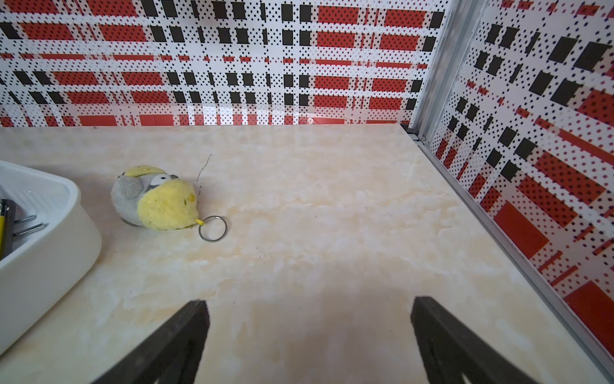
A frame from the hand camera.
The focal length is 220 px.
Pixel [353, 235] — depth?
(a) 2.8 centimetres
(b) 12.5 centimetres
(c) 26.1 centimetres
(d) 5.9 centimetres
c

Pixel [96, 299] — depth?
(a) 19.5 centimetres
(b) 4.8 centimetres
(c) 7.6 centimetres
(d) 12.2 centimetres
a

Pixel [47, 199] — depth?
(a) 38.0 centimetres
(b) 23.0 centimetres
b

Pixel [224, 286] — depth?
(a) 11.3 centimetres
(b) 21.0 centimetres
b

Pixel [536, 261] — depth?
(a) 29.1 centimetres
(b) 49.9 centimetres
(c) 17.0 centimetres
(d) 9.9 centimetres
a

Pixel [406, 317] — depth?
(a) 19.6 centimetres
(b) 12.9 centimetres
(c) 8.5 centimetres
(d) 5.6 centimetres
a

